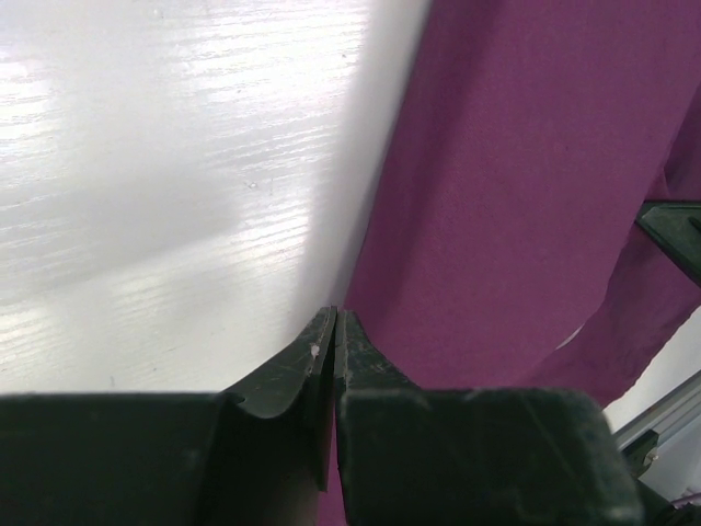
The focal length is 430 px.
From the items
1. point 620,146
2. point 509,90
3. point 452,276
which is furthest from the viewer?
point 620,146

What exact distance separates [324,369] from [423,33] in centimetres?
16.0

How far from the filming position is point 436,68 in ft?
0.558

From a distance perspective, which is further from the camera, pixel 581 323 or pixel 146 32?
pixel 581 323

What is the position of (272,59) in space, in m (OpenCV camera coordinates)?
(-0.031, -0.081, 0.164)

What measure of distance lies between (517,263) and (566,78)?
85mm

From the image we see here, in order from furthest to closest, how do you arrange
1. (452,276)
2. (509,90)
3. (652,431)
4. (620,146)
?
1. (652,431)
2. (620,146)
3. (452,276)
4. (509,90)

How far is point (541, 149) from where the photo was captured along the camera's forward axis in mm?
191

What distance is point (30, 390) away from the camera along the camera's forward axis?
164 millimetres

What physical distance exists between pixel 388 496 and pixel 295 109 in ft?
0.556

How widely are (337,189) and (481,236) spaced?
0.069 meters

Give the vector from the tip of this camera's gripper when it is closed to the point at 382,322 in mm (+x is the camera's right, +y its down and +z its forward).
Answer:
(19, 7, 38)

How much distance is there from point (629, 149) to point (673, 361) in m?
0.405

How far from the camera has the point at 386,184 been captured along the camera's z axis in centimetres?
19.1

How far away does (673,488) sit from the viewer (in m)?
0.697

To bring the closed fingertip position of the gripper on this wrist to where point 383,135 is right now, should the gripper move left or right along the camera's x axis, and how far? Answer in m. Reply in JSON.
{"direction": "right", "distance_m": 0.020}

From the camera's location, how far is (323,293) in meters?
0.216

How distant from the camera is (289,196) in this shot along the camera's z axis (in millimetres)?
188

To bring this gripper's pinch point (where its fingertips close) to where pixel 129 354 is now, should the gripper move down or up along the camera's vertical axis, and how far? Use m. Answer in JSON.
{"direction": "down", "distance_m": 0.019}

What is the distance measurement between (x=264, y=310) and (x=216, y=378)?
0.040 meters

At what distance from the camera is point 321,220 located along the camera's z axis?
0.200 meters

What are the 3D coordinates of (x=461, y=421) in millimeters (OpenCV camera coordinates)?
(8, 12, 33)

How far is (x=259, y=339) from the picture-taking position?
20.7cm

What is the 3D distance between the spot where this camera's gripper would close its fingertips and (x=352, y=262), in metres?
0.071

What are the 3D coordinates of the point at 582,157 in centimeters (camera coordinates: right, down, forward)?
(11.1, -5.4, 20.7)

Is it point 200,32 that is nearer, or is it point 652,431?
point 200,32

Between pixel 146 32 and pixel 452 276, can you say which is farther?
pixel 452 276
